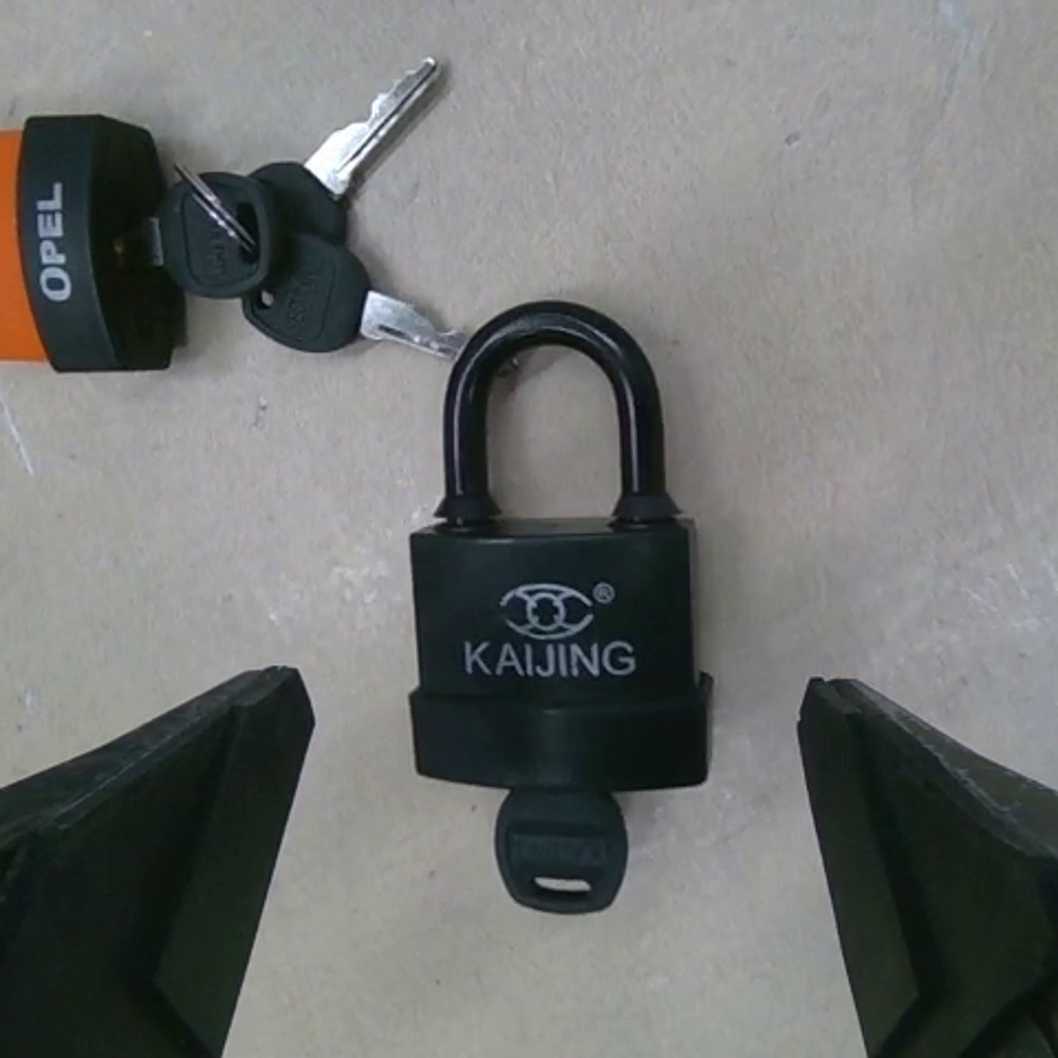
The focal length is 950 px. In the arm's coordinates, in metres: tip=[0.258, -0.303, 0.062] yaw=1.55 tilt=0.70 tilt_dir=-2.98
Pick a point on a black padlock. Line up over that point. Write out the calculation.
Black padlock: at (563, 688)
Going straight down, the gripper lands at: (573, 654)
Error right in the image: about -0.002 m
Error up in the image: about -0.007 m
Image right, in the arm's axes = (cos(yaw), sin(yaw)) = (cos(1.55), sin(1.55)) = (0.021, 1.000)
Image up, in the arm's axes = (-sin(yaw), cos(yaw)) = (-1.000, 0.021)
Move = error right * image right + error up * image up = -0.002 * (0.021, 1.000) + (-0.007) * (-1.000, 0.021) = (0.007, -0.002) m
New position = tip + move = (0.258, -0.303) + (0.007, -0.002) = (0.265, -0.305) m
Length of the move = sqrt(0.007^2 + (-0.002)^2) = 0.007 m
Lined up before moving (within 0.02 m)? 0.007 < 0.02, so yes
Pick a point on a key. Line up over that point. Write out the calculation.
Key: at (219, 232)
Going straight down, the gripper lands at: (573, 654)
Error right in the image: about -0.066 m
Error up in the image: about 0.075 m
Image right, in the arm's axes = (cos(yaw), sin(yaw)) = (cos(1.55), sin(1.55)) = (0.021, 1.000)
Image up, in the arm's axes = (-sin(yaw), cos(yaw)) = (-1.000, 0.021)
Move = error right * image right + error up * image up = -0.066 * (0.021, 1.000) + 0.075 * (-1.000, 0.021) = (-0.076, -0.064) m
New position = tip + move = (0.258, -0.303) + (-0.076, -0.064) = (0.182, -0.367) m
Length of the move = sqrt((-0.076)^2 + (-0.064)^2) = 0.099 m
Lined up before moving (within 0.02 m)? 0.099 >= 0.02, so no
